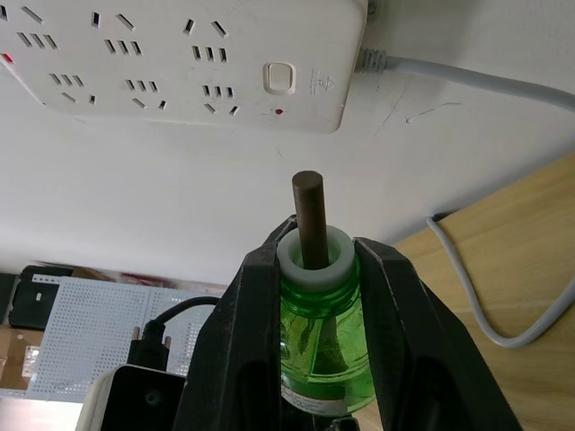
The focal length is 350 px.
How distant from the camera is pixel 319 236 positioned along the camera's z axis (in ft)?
0.28

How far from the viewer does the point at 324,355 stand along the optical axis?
0.10m

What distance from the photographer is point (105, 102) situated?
0.635ft

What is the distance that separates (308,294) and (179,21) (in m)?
0.12

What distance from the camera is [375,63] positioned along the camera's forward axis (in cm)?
18.6

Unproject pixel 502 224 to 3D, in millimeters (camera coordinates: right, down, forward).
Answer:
(193, 6, 313)

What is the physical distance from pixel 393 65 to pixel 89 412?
224mm

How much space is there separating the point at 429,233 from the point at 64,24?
411mm

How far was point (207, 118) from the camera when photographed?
20.0cm

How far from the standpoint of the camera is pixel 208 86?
0.17 m

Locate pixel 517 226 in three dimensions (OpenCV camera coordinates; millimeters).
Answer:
(195, 8, 296)

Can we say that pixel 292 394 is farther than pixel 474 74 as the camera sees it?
No

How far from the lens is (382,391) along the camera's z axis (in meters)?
0.07

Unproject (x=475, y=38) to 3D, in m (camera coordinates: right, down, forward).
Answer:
(0.096, -0.093, 0.178)

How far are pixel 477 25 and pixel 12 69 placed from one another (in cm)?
23.8

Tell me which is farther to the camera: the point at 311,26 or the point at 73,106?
the point at 73,106

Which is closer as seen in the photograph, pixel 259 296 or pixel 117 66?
pixel 259 296

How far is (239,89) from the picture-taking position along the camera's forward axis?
17.5 centimetres

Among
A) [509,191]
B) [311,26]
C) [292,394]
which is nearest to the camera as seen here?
[292,394]

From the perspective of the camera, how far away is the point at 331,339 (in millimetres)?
95

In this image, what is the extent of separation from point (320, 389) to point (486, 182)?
0.32 m

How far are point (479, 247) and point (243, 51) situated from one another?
29.7cm

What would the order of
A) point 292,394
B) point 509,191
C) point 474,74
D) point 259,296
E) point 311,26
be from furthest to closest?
point 509,191
point 474,74
point 311,26
point 292,394
point 259,296
